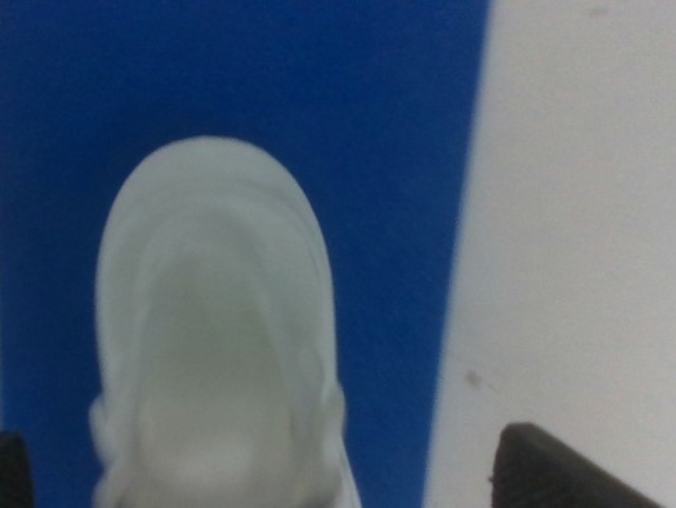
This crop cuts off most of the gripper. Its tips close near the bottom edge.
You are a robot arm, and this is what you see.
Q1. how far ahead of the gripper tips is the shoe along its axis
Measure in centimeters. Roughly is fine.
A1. The shoe is 4 centimetres ahead.

